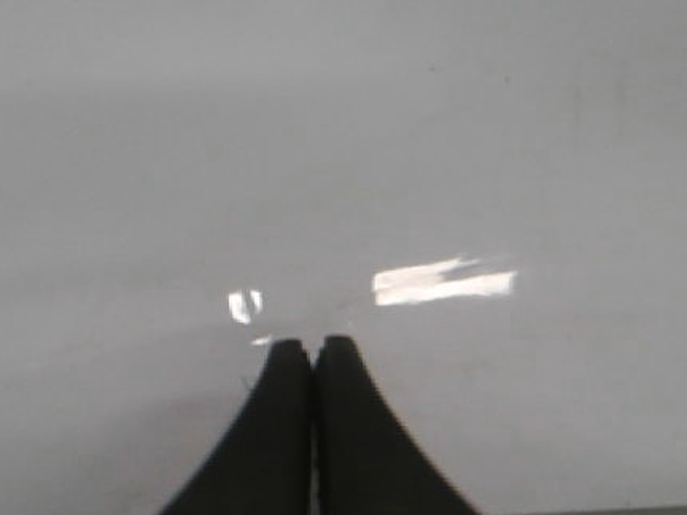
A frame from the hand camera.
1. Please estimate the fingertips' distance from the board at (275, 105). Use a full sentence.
The board at (275, 105) is located 6.0 centimetres from the end effector's fingertips.
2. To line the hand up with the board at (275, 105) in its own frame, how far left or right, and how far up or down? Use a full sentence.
The sideways and vertical offset from the gripper's axis to the board at (275, 105) is 0.7 centimetres left and 3.2 centimetres up.
